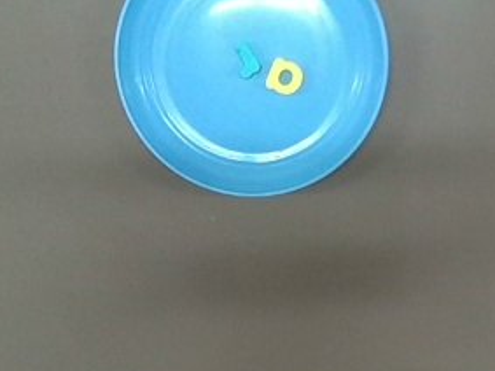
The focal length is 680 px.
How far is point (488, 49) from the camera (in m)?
0.511
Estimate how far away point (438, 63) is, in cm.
51.3
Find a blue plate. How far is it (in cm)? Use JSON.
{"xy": [252, 35], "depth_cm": 50.5}
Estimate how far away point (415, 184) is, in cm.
53.3
